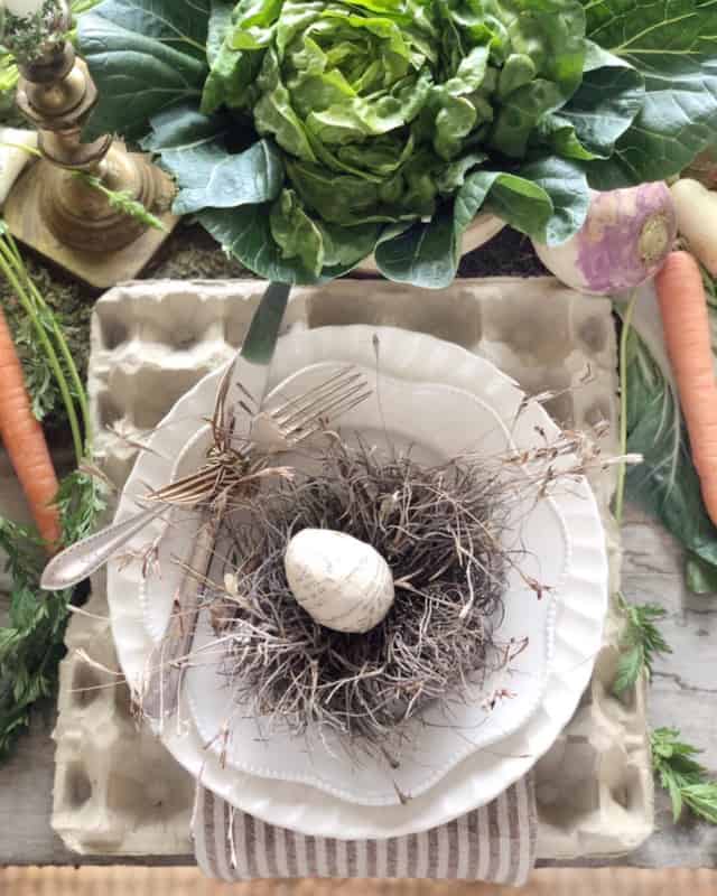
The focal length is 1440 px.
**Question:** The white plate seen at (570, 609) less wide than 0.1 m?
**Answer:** No

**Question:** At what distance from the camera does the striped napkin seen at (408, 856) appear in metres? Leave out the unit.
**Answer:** 0.757

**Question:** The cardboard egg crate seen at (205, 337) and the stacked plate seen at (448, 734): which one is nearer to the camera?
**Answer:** stacked plate

